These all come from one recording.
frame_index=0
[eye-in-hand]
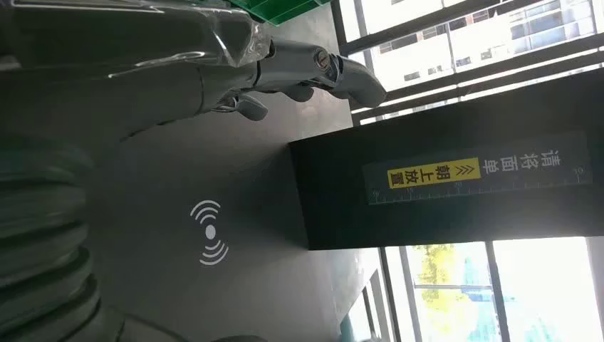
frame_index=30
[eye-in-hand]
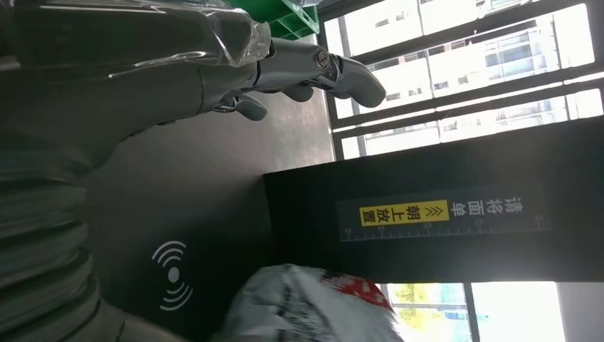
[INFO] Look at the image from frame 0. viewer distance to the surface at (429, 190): 0.34 m
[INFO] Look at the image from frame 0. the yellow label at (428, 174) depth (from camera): 0.34 m
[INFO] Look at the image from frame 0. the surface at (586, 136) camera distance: 0.27 m
